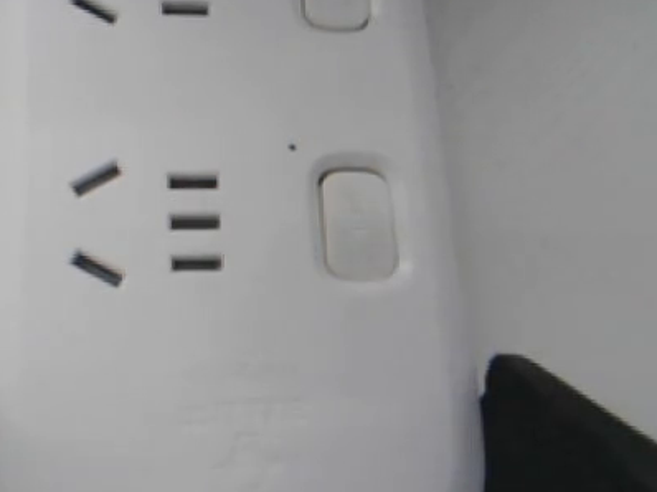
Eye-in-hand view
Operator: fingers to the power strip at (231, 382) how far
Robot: 1.2 centimetres
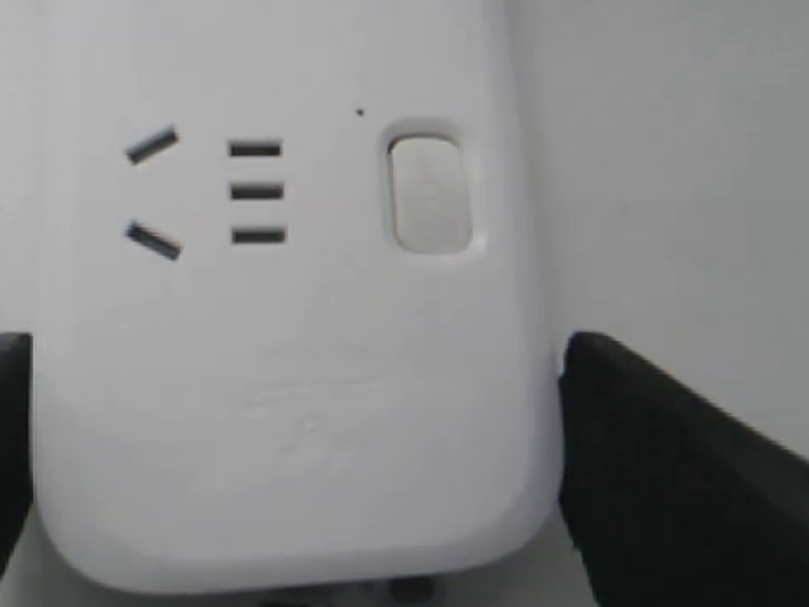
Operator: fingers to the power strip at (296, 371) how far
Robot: 1.1 centimetres
